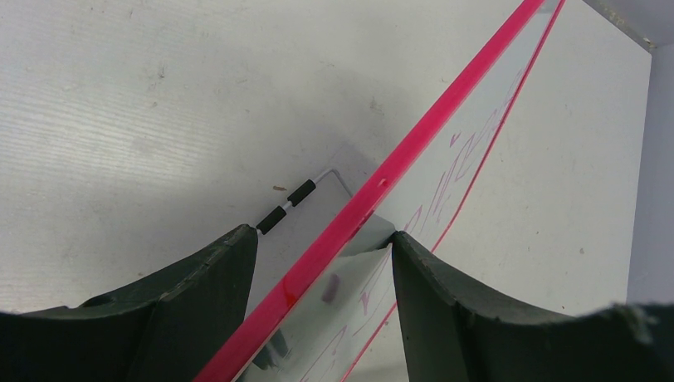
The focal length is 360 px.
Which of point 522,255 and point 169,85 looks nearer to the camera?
point 169,85

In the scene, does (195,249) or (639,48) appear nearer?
(195,249)

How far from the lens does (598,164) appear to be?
1.959 feet

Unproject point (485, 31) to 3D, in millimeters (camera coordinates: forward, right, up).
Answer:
(443, 184, 196)

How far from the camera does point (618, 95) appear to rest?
62.7 centimetres

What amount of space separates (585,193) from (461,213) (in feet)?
0.97

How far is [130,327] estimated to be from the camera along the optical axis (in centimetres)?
6.2

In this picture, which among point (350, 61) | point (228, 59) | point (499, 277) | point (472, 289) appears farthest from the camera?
point (499, 277)

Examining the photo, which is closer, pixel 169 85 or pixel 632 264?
pixel 169 85

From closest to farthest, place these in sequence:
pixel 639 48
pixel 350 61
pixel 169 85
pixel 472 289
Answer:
pixel 472 289
pixel 169 85
pixel 350 61
pixel 639 48

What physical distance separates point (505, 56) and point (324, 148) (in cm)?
21.2

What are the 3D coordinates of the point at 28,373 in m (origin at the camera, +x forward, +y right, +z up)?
(0.046, -0.040, -0.024)

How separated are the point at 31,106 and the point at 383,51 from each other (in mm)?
292

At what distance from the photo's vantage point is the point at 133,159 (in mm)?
255

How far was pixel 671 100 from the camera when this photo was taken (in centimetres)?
68.2

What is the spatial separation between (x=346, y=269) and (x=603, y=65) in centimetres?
69.2

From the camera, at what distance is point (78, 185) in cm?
23.8

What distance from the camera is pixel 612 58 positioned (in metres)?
0.61

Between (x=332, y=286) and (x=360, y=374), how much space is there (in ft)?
0.95

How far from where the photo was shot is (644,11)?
0.62 meters

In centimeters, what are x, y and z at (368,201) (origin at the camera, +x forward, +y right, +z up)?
(9.6, 0.8, -0.3)

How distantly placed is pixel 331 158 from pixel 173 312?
26.7cm

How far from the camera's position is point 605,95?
0.60 meters
